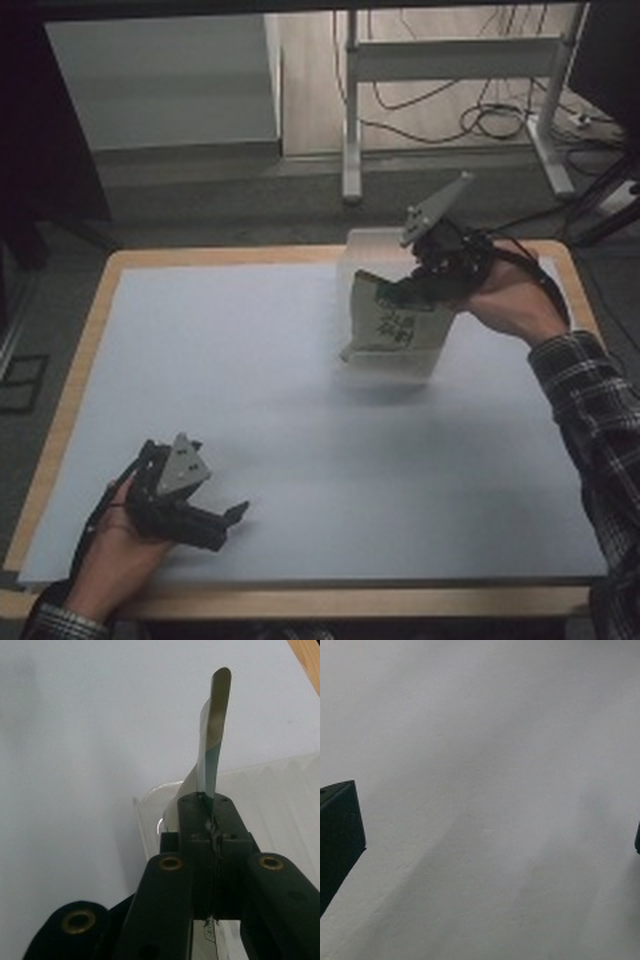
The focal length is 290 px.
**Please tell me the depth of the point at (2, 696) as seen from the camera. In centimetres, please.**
32.6 cm.

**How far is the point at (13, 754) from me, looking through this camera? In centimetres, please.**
30.3 cm.

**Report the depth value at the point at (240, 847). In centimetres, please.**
8.0 cm.

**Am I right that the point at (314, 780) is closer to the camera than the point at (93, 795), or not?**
Yep.

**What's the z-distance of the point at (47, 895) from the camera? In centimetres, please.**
25.8 cm.

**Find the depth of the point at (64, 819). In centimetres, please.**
28.1 cm.

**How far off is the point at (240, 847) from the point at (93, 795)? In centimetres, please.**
22.9 cm.

